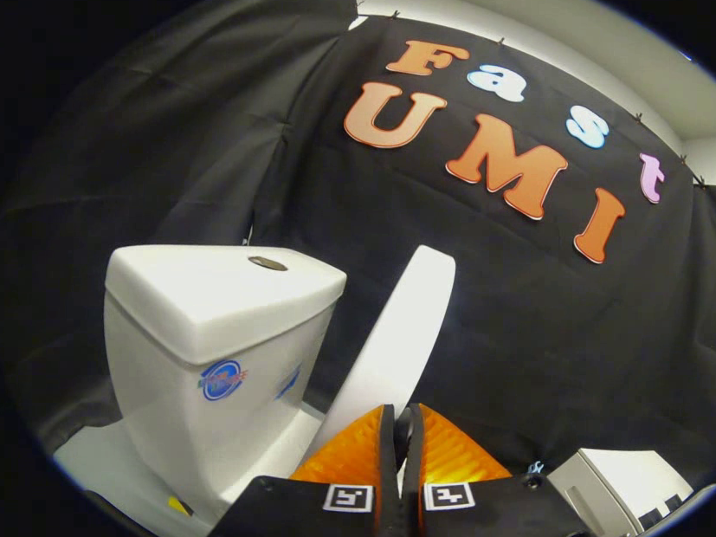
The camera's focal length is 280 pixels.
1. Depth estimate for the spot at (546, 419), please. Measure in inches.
About 33.6 in.
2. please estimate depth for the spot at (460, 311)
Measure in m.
The camera is 0.970 m from the spot at (460, 311).
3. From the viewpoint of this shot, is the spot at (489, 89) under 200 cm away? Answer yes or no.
yes
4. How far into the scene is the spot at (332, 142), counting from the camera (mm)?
About 1103 mm.
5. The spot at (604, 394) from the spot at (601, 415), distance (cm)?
It comes to 15.5 cm.
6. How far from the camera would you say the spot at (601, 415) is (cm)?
I'd estimate 75.0 cm.
